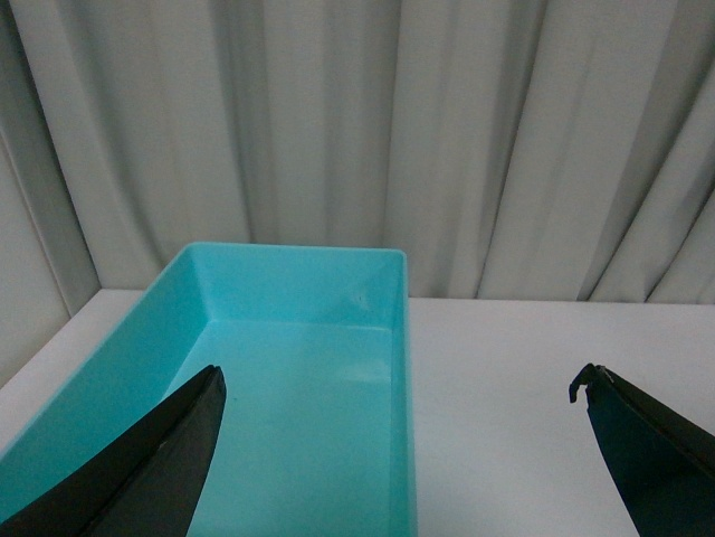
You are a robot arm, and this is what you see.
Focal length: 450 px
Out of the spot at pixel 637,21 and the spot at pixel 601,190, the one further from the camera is the spot at pixel 601,190.
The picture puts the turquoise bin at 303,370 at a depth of 18.2 inches.
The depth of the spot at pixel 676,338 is 20.5 inches.
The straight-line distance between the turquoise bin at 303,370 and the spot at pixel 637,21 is 17.7 inches.
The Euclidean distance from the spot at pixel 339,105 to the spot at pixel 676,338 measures 18.5 inches.
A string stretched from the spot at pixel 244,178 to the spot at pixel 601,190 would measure 15.5 inches.
